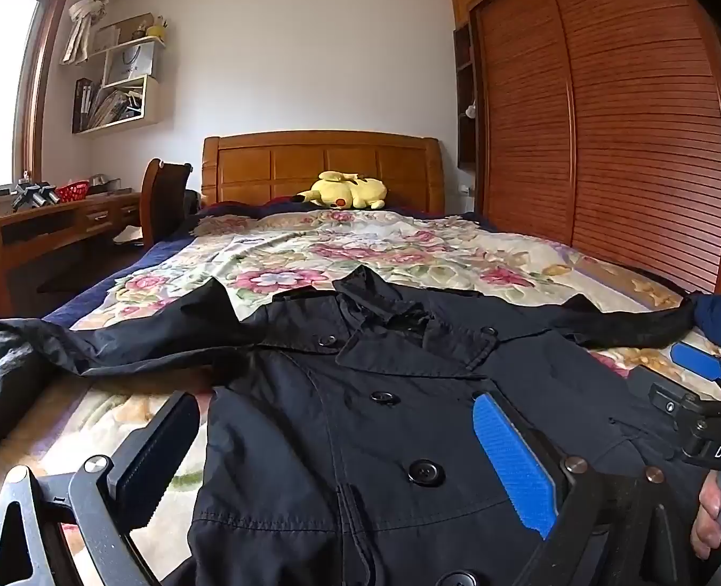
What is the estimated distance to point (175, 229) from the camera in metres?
1.25

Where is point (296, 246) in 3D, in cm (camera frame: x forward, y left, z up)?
(100.1, 19.6, 14.4)

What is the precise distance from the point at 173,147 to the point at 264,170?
62.3 centimetres

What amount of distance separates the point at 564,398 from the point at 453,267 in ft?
1.75

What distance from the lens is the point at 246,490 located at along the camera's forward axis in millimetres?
176

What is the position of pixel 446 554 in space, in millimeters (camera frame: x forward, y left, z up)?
(135, -51, -144)

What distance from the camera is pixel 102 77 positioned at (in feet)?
3.86

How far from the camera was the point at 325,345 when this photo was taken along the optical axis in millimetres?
387

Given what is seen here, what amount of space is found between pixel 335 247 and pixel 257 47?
153.5cm

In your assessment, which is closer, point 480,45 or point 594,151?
point 594,151

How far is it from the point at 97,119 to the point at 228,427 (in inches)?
82.17

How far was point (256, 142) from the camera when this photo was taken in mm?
1654

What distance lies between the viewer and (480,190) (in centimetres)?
162.2

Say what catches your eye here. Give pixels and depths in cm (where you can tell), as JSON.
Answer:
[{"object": "slatted wooden wardrobe", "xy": [610, 132]}, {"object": "desk", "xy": [24, 233]}, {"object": "floral bedspread", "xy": [344, 249]}, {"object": "black double-breasted coat", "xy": [397, 457], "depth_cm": 21.8}, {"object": "yellow plush toy", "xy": [344, 191], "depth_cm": 158.5}, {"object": "wooden headboard", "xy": [322, 164], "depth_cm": 173.4}]

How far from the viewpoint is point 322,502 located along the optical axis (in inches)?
6.70

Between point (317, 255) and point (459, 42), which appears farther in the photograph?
point (459, 42)

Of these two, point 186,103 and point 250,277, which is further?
point 186,103

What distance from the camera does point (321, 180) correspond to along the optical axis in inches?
63.14
